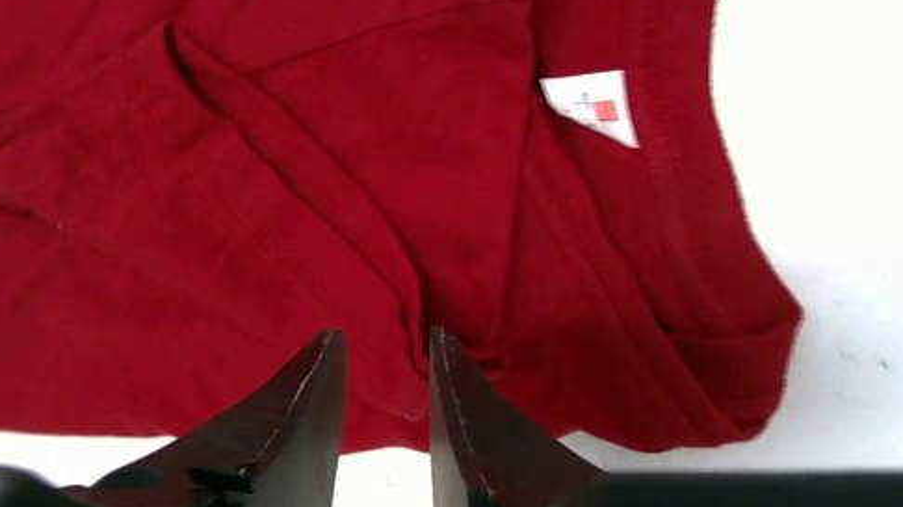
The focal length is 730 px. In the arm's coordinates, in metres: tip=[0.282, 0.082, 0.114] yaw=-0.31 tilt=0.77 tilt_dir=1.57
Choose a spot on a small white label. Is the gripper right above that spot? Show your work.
Small white label: at (588, 106)
Going straight down, the gripper lands at: (474, 279)
Offset right in the image ≈ 0.033 m
Offset up in the image ≈ 0.055 m
Image right, in the arm's axes = (cos(yaw), sin(yaw)) = (cos(-0.31), sin(-0.31)) = (0.952, -0.305)
Image up, in the arm's axes = (-sin(yaw), cos(yaw)) = (0.305, 0.952)
Move = offset right × image right + offset up × image up = 0.033 × (0.952, -0.305) + 0.055 × (0.305, 0.952) = (0.048, 0.042) m
New position = tip + move = (0.282, 0.082) + (0.048, 0.042) = (0.330, 0.124) m
Distance to move = √(0.048² + 0.042²) = 0.064 m
Lined up (within 0.02 m)? 0.064 ≥ 0.02, so no
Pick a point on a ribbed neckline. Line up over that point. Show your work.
Ribbed neckline: at (686, 36)
Going straight down, the gripper lands at: (474, 279)
Offset right in the image ≈ 0.060 m
Offset up in the image ≈ 0.075 m
Image right, in the arm's axes = (cos(yaw), sin(yaw)) = (cos(-0.31), sin(-0.31)) = (0.952, -0.305)
Image up, in the arm's axes = (-sin(yaw), cos(yaw)) = (0.305, 0.952)
Move = offset right × image right + offset up × image up = 0.060 × (0.952, -0.305) + 0.075 × (0.305, 0.952) = (0.080, 0.053) m
New position = tip + move = (0.282, 0.082) + (0.080, 0.053) = (0.362, 0.135) m
Distance to move = √(0.080² + 0.053²) = 0.096 m
Lined up already (within 0.02 m)? 0.096 ≥ 0.02, so no
